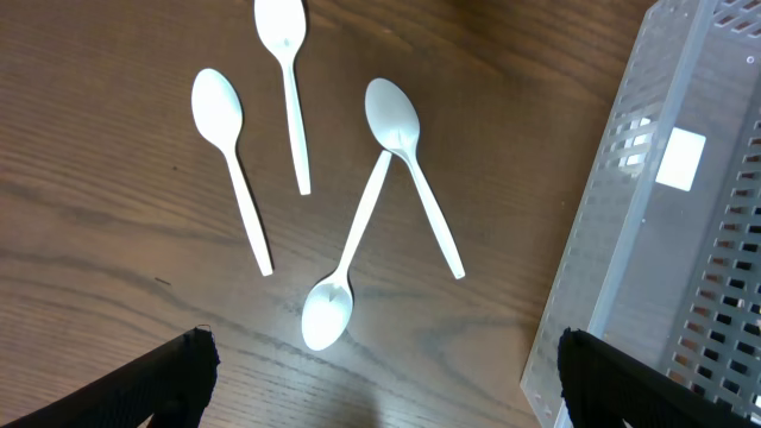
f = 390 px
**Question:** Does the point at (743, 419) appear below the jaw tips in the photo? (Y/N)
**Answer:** Y.

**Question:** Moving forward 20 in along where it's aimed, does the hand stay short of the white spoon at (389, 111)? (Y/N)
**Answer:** N

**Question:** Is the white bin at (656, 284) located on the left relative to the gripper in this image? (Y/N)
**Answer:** N

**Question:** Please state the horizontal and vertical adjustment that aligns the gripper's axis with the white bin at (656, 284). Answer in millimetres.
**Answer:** Right by 219 mm, then down by 113 mm.

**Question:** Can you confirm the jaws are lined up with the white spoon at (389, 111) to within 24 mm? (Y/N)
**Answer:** Y

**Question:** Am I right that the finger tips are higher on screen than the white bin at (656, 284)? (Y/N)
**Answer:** N.

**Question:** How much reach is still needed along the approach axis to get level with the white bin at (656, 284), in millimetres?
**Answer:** About 180 mm.

